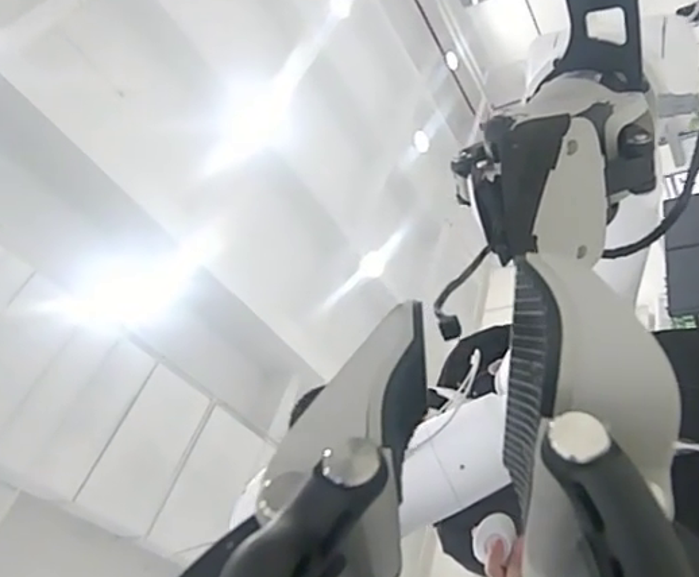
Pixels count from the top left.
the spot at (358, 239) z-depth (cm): 544
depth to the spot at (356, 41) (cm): 564
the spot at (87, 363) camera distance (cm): 403
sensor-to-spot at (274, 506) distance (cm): 9
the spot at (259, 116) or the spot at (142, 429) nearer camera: spot at (142, 429)
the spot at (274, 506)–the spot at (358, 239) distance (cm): 538
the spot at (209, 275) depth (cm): 450
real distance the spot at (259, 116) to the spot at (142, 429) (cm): 243
